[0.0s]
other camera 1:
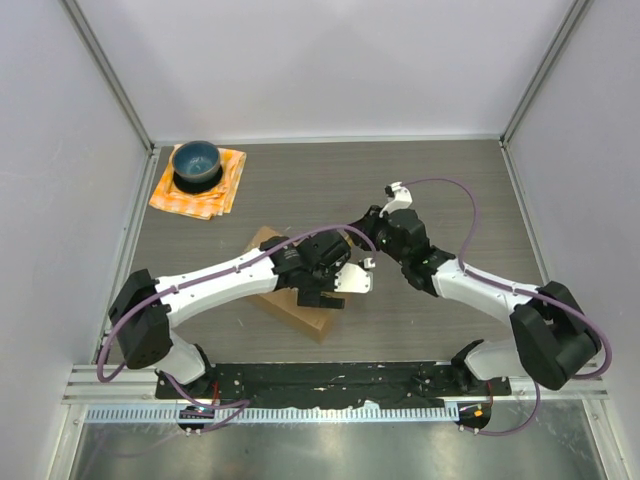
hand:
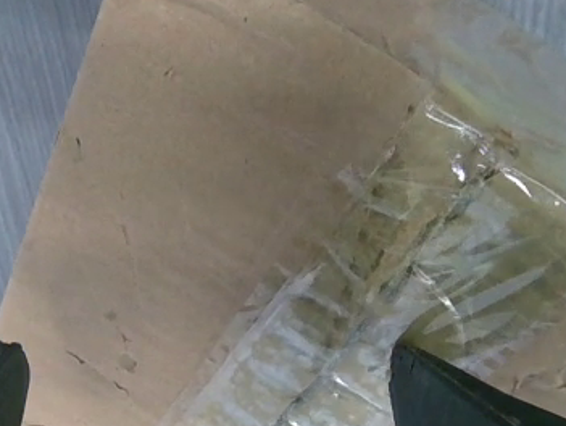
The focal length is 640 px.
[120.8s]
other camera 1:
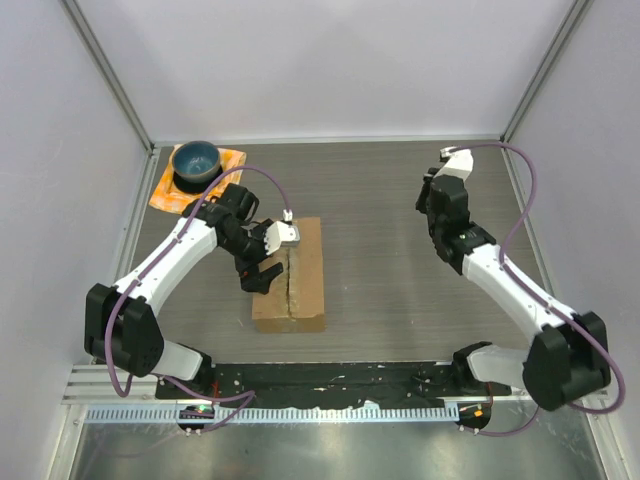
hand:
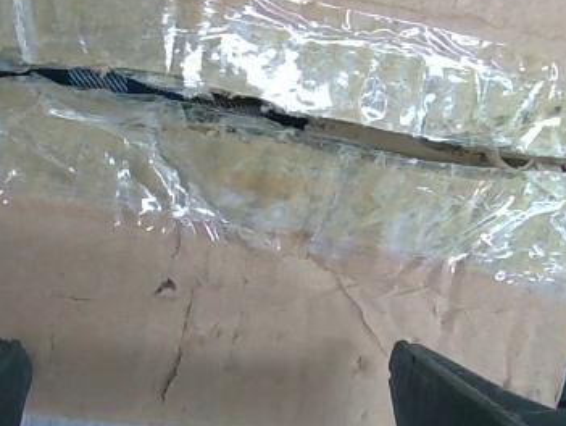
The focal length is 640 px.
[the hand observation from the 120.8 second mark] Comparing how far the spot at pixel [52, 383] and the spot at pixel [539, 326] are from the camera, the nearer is the spot at pixel [52, 383].
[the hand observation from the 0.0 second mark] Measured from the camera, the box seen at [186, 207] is 14.1cm away.
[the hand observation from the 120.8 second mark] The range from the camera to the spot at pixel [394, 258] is 16.0cm.
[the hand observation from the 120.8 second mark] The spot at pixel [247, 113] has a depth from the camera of 14.3cm.
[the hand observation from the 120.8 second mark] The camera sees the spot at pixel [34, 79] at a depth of 13.2cm.
